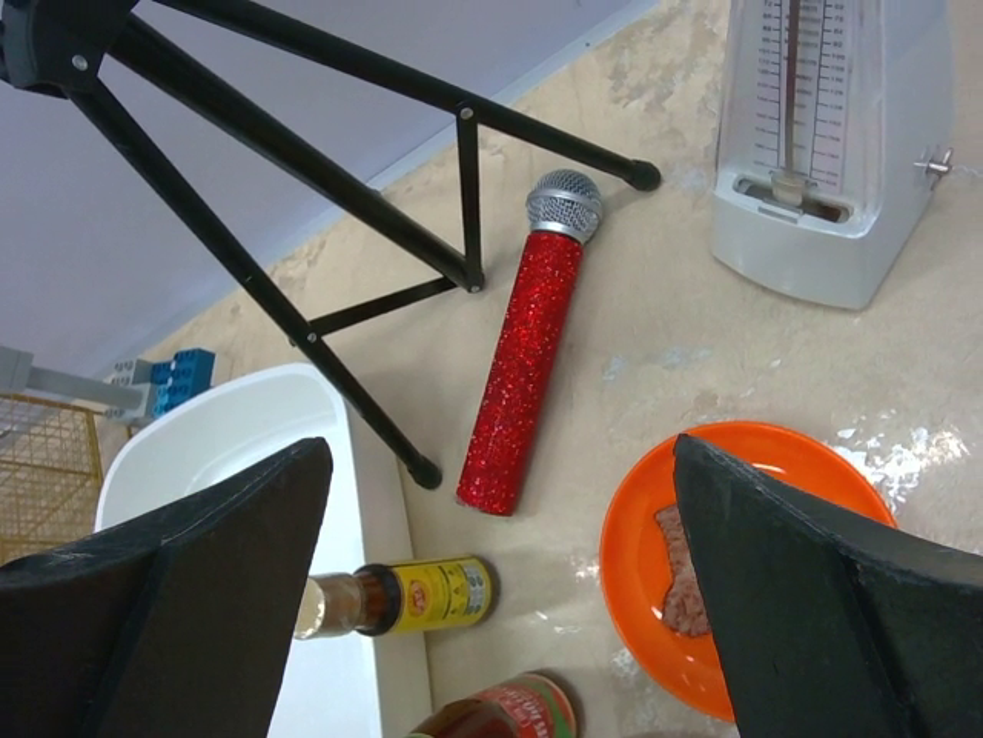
Suppose a caption reads 'the bottle at [446, 592] appears on the right side of the white metronome at [834, 152]'. Is the caption correct? -> No.
If the red glitter microphone at [564, 200] and the white metronome at [834, 152] were packed into a tray keeping their left-to-right order from the photo, which end would the white metronome at [834, 152] go in, right or left? -> Right.
If you crop this photo from the top edge downward, is the bottle at [446, 592] the last of the two to be cut away, compared with the red glitter microphone at [564, 200]? -> Yes.
If a background remover erased everything farther away than the nearer of the white metronome at [834, 152] and the red glitter microphone at [564, 200], would the white metronome at [834, 152] be erased? -> No.
Does the red glitter microphone at [564, 200] miss out on being the more distant of it and the white metronome at [834, 152] from the lens? -> No.
